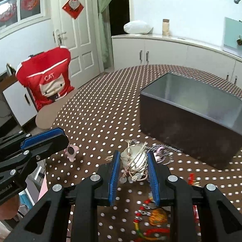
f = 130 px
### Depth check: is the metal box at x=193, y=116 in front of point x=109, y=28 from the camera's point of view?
yep

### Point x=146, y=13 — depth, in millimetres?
From the lens, point x=146, y=13 is about 1105 mm away.

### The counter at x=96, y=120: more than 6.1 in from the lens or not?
yep

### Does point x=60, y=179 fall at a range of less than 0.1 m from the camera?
nope

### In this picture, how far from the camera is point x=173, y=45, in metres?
The distance from the camera to point x=173, y=45 is 0.796 m.

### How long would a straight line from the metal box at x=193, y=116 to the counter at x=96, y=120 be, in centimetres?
Between the metal box at x=193, y=116 and the counter at x=96, y=120, the distance is 15.9 cm.

